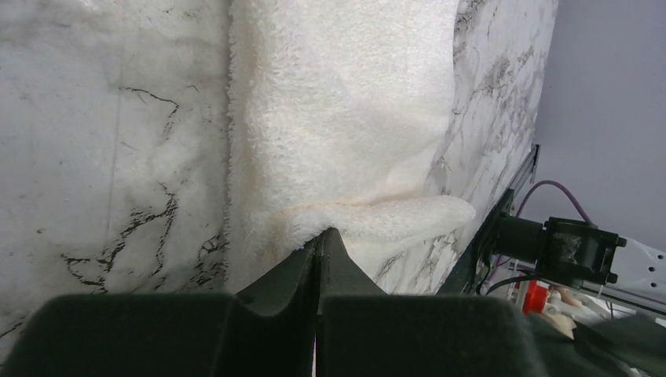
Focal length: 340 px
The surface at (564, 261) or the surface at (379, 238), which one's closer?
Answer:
The surface at (379, 238).
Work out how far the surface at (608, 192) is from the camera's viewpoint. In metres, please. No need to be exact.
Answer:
0.68 m.
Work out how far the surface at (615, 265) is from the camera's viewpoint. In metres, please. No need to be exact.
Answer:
0.41 m.
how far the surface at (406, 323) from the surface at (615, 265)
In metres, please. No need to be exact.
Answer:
0.52 m.
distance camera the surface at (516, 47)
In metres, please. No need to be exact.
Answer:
0.40 m.
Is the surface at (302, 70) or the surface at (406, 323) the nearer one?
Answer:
The surface at (406, 323).
